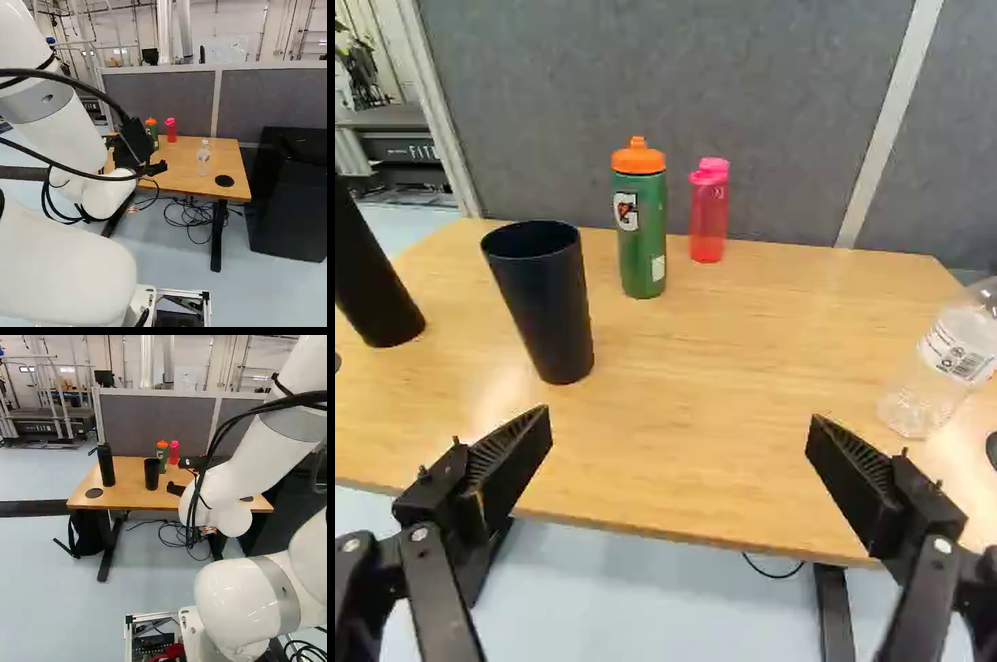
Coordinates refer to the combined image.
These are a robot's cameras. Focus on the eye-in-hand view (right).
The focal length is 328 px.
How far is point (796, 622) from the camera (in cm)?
76.6
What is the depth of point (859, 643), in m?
0.734
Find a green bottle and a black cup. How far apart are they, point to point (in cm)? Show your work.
Green bottle: at (642, 231), depth ≈ 46.6 cm
Black cup: at (545, 304), depth ≈ 31.7 cm
Offset in the image plane ≈ 14.4 cm
Depth offset = 46.6 - 31.7 = 14.9 cm
Straight-line distance = √(offset in the image plane² + depth offset²) = √(14.4² + 14.9²) = 20.7 cm
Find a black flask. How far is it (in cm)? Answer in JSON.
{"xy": [343, 255], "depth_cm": 35.7}
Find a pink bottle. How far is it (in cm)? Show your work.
Position in the image: (707, 216)
Opposite edges: (689, 210), (727, 210)
Apparent size = 727 - 689 = 38 px
Real size ≈ 6.6 cm
Distance from the camera = focal length · real size / apparent size = 328 · 6.6 / 38 = 57.0 cm
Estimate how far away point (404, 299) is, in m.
0.428
